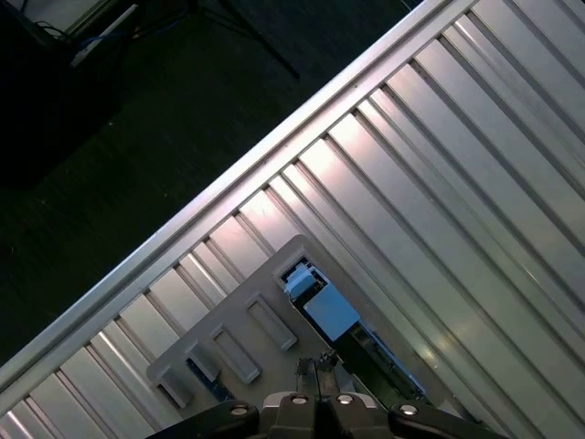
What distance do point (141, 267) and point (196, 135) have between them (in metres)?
0.89

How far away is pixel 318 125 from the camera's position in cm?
36.8

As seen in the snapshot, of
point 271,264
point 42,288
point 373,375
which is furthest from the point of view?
point 42,288

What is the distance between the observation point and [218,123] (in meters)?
1.18

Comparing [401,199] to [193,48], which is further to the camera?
[193,48]

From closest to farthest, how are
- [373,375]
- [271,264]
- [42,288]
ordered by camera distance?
[373,375]
[271,264]
[42,288]

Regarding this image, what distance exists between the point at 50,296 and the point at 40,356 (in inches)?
38.01

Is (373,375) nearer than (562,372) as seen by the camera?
Yes

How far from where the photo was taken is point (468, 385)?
35.6 cm

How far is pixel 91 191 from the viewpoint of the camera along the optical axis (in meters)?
1.17

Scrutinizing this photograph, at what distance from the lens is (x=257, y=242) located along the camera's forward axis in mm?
363

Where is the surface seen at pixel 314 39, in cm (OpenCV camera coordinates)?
(7.4, -61.2, 119.7)

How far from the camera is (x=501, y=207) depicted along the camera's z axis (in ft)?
1.19

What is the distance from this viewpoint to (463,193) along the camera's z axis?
363 mm

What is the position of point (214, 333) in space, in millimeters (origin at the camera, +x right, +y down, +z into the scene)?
(-74, 103, 340)

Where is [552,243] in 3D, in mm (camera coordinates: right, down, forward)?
(262, 20, 360)

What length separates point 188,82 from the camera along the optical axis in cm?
119.1

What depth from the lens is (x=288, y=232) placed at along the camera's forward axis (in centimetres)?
36.2

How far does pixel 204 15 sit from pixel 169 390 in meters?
1.15

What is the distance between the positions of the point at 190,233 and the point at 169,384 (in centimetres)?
14.2

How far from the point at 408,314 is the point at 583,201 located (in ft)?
0.69

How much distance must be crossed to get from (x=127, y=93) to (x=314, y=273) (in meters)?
1.22

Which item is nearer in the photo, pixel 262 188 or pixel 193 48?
pixel 262 188
